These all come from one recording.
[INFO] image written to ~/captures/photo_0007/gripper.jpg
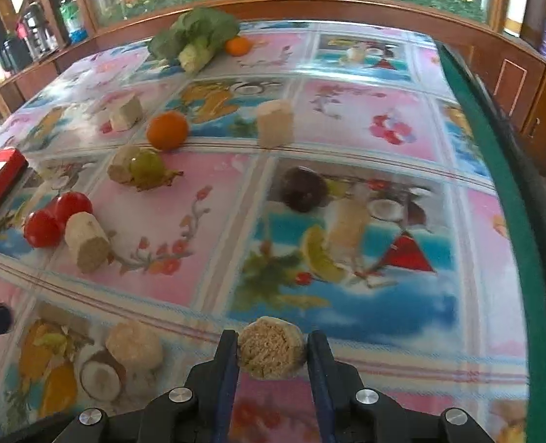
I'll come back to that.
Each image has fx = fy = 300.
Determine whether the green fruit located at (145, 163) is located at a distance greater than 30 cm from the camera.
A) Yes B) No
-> B
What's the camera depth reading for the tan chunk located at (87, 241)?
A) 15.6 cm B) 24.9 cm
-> A
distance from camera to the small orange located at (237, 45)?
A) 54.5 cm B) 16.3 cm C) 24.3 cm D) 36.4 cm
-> D
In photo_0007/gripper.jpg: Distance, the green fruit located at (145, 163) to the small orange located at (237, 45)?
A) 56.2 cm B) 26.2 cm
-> B
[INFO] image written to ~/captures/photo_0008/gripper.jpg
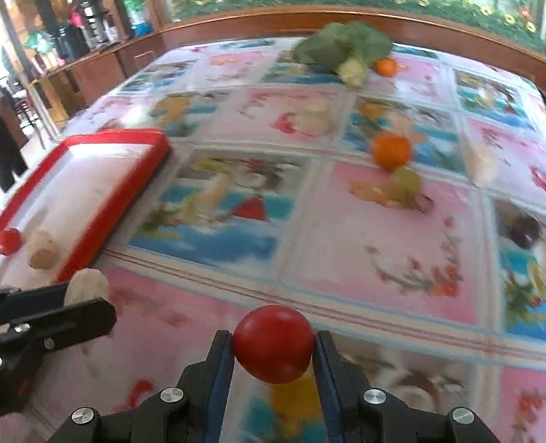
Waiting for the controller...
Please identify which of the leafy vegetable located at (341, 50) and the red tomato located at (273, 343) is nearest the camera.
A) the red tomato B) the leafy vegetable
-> A
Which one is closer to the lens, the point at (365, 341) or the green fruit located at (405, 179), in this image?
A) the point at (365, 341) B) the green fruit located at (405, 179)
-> A
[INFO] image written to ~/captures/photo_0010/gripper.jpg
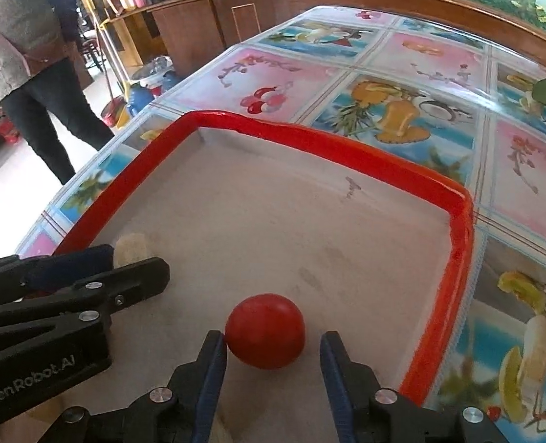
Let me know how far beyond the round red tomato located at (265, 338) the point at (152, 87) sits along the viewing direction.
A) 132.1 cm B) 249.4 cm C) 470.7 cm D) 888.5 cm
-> A
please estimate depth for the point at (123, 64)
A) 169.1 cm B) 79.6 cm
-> A
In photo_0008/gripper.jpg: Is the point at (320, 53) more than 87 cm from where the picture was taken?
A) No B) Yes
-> A
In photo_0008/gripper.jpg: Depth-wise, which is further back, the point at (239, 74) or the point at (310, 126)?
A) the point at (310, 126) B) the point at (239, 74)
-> B
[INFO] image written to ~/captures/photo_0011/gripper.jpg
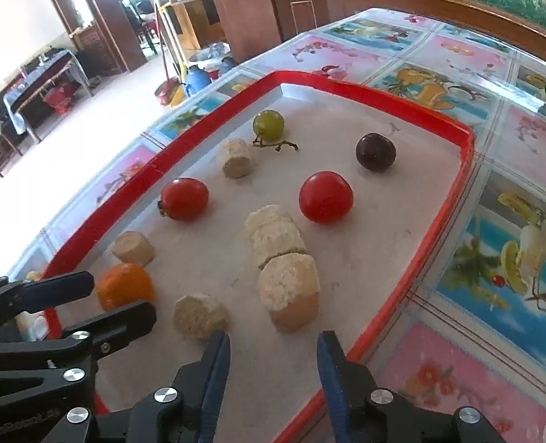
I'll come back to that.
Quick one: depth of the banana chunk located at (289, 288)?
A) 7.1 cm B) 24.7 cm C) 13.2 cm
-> C
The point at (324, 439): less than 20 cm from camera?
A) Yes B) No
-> A
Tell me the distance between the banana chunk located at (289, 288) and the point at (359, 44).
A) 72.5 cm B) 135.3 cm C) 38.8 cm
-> C
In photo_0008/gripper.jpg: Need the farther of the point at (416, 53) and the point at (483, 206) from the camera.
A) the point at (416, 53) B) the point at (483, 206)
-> A
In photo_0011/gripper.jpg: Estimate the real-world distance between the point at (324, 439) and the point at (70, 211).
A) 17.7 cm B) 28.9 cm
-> B
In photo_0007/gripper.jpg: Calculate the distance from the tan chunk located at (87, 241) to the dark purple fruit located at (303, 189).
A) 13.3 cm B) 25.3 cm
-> A
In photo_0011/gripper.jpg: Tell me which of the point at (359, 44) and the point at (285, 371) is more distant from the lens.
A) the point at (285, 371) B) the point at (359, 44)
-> B
